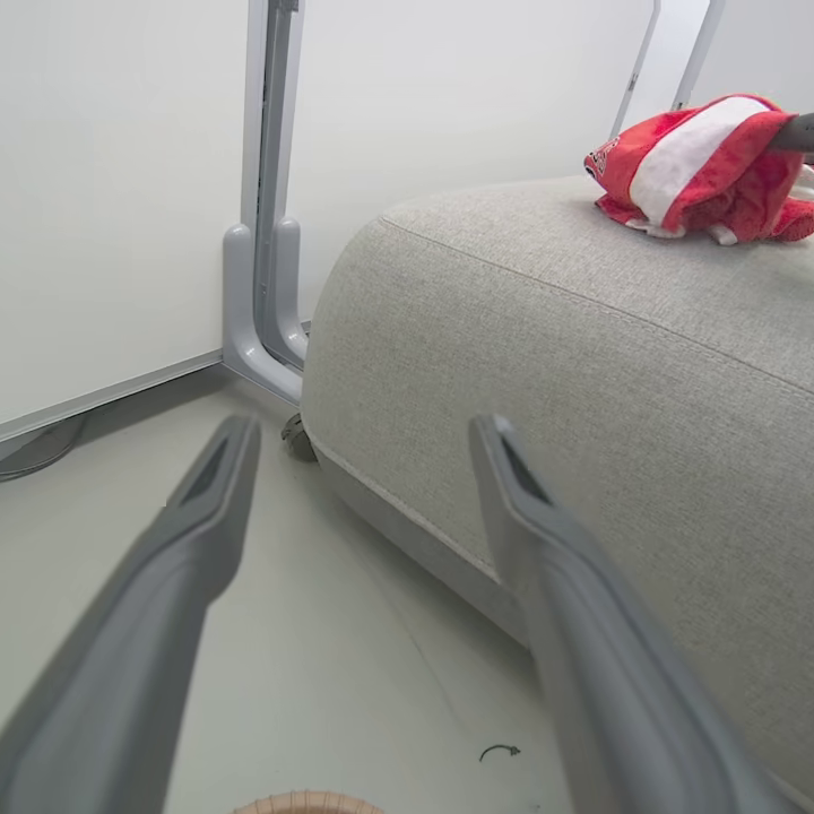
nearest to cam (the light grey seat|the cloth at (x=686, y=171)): The light grey seat.
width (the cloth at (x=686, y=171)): 8.7 cm.
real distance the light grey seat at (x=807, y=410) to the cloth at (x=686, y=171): 17.2 cm.
